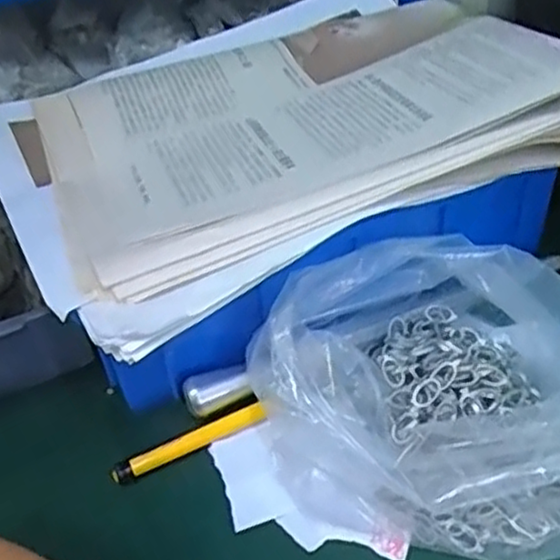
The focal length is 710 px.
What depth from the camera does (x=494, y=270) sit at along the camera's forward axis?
0.35m

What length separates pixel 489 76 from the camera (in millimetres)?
359

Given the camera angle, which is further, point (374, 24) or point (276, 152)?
point (374, 24)

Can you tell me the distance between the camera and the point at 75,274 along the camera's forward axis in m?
0.32

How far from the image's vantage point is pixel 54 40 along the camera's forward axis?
1670mm

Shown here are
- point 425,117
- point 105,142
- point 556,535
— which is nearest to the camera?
point 556,535

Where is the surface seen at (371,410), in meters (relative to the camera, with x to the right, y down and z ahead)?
(0.042, 0.059, 0.323)

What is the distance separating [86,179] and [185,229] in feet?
0.27

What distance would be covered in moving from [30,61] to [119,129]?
5.025 feet

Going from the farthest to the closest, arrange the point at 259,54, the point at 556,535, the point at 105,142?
the point at 259,54
the point at 105,142
the point at 556,535

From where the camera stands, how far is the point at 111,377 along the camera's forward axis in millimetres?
371

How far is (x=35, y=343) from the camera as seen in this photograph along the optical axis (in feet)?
1.26

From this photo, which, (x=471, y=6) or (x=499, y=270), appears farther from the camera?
(x=471, y=6)

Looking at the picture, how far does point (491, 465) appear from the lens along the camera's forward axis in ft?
1.03

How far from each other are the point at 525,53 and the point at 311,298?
0.17m

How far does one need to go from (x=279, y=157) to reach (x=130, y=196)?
7.5 centimetres

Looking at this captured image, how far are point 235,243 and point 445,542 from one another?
15.9 centimetres

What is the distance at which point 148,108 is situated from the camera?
1.332 feet

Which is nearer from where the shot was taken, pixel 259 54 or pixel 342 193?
pixel 342 193

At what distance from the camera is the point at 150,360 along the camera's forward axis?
36.4 centimetres

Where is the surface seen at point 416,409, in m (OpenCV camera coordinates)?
(0.062, 0.059, 0.324)

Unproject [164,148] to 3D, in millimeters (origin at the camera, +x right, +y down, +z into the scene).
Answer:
(-62, -71, 380)

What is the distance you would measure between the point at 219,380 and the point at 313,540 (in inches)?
3.70
